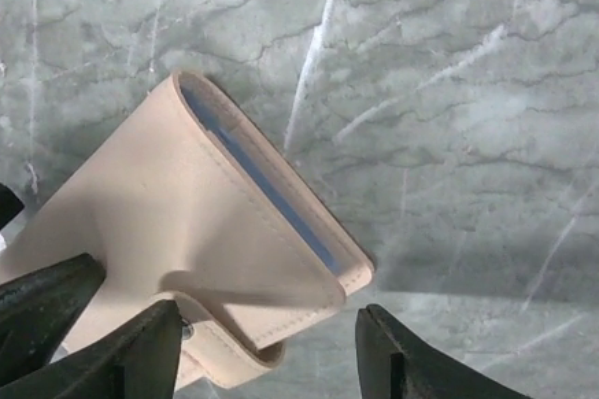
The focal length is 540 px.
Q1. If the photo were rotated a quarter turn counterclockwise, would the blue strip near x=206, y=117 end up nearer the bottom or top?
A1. bottom

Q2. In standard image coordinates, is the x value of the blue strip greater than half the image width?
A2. no

